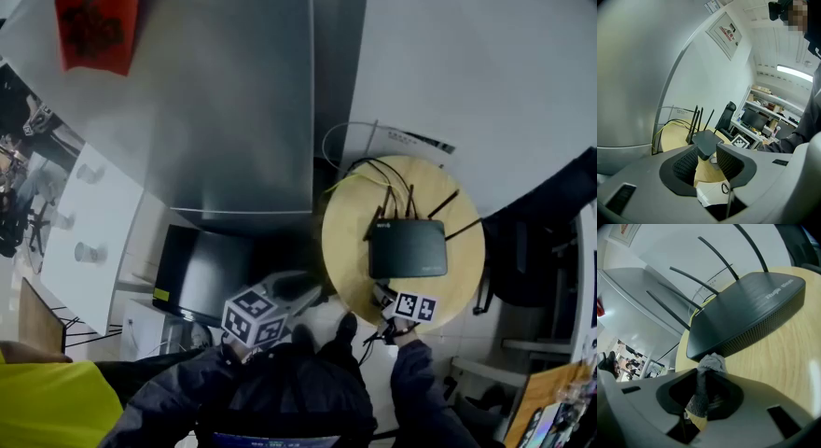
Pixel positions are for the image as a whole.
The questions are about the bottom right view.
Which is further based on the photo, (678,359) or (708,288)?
(678,359)

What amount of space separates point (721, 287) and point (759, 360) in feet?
1.503

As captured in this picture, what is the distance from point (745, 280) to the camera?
0.130 m

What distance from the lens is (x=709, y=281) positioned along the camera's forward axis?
1.223ft

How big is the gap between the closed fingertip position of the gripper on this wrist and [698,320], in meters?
0.112

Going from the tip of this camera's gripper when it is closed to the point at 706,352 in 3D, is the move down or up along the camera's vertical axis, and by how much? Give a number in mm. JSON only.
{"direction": "up", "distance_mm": 26}

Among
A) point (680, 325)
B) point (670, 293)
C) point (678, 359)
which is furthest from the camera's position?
point (670, 293)

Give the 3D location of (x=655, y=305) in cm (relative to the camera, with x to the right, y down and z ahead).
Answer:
(-33.7, -20.0, 32.0)

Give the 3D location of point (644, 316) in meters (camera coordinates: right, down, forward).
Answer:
(-0.324, -0.098, 0.239)

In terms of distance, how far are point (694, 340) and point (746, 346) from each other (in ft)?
0.299

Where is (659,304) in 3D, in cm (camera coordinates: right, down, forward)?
(-14.1, -9.2, 14.7)

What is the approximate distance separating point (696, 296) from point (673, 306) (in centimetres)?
21.9

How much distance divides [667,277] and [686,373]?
2.042 ft

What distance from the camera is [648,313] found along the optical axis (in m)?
0.250

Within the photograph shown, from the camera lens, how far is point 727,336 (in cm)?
8.3

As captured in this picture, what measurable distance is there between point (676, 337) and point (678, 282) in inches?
16.26

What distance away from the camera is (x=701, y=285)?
1.331 feet

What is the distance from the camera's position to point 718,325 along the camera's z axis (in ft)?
0.344

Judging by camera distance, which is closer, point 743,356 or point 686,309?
point 743,356

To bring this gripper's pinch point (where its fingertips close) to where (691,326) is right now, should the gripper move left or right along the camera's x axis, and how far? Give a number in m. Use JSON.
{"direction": "left", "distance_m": 0.032}

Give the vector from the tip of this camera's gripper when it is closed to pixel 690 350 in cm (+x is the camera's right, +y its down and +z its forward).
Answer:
(-1.6, -2.4, 1.2)

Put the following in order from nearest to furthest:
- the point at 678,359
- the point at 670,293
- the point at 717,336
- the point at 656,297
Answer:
the point at 717,336 < the point at 656,297 < the point at 678,359 < the point at 670,293

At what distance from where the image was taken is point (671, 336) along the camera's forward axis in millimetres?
354

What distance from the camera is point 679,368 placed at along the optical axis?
0.619ft

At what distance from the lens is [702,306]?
13.89 inches

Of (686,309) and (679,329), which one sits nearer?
(679,329)

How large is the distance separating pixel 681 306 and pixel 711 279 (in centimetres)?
40.1
